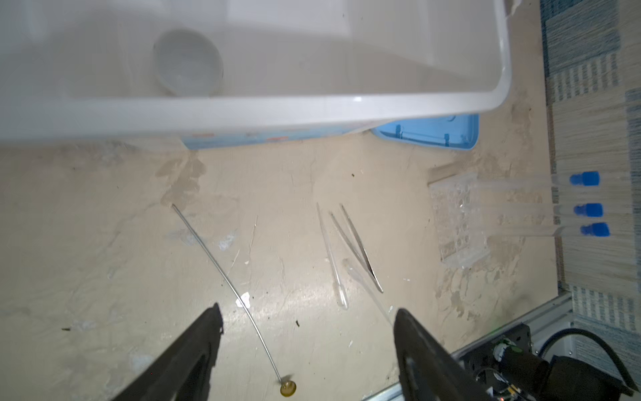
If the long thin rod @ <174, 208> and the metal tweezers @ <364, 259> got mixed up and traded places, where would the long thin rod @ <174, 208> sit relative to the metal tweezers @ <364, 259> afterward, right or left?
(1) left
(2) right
(2) right
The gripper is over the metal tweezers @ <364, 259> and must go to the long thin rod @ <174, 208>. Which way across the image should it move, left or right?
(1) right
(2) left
(2) left
